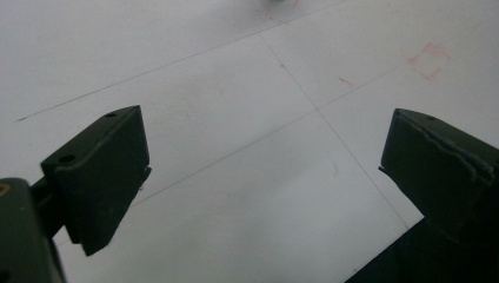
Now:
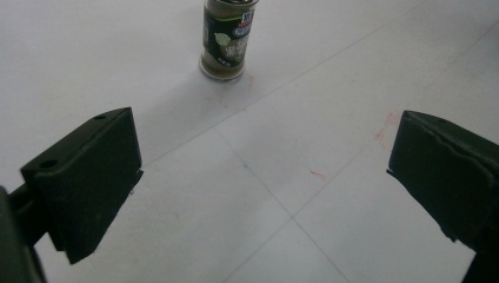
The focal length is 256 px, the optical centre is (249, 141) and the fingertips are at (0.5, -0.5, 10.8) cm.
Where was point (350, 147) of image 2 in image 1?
[380, 66]
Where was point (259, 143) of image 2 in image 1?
[297, 50]
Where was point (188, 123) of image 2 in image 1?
[237, 27]
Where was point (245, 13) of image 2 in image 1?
out of view
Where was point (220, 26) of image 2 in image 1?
out of view
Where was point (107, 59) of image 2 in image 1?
out of view
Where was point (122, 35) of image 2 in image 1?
out of view
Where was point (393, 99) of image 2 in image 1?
[436, 31]
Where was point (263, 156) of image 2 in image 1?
[299, 60]
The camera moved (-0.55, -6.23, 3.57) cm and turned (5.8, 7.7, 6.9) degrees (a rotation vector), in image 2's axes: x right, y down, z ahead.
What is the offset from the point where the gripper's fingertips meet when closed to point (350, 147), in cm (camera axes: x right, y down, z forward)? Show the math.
In image 1: (380, 66)
Lens distortion: small
Without the rotation = (380, 66) rotated by (-5.8, -7.7, -6.9) degrees = (329, 85)
Parallax in y = 85 − 147 = -62 px
Pixels from centre = 85 − 141 = -56 px
Depth = (focal length × move down − pixels from centre × move ahead) / parallax = (256 × (-6.23) − (-56) × 3.57) / (-62) = (-1594.88 − (-199.92)) / (-62) = -1394.96 / (-62) = 22.5 cm
Right of the camera = (x − centre x) × depth / focal length = (350 − 249) × 22.5 / 256 = 8.9 cm
Down from the camera = (y − centre y) × depth / focal length = (147 − 141) × 22.5 / 256 = 0.5 cm
Offset = (right, down, depth) − fingertips = (8.9, 0.5, 22.5) − (0.5, -0.5, 10.8) = (8.4, 1.0, 11.7) cm
Is that point where the fingertips would close? no
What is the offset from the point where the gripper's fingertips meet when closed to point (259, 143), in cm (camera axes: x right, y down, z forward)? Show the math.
In image 1: (297, 50)
Lens distortion: small
Without the rotation = (297, 50) rotated by (-5.8, -7.7, -6.9) degrees = (252, 76)
Parallax in y = 76 − 143 = -67 px
Pixels from centre = 76 − 141 = -65 px
Depth = (focal length × move down − pixels from centre × move ahead) / parallax = (256 × (-6.23) − (-65) × 3.57) / (-67) = (-1594.88 − (-232.05)) / (-67) = -1362.83 / (-67) = 20.3 cm
Right of the camera = (x − centre x) × depth / focal length = (259 − 249) × 20.3 / 256 = 0.8 cm
Down from the camera = (y − centre y) × depth / focal length = (143 − 141) × 20.3 / 256 = 0.2 cm
Offset = (right, down, depth) − fingertips = (0.8, 0.2, 20.3) − (0.5, -0.5, 10.8) = (0.3, 0.7, 9.5) cm
Is that point where the fingertips would close? no
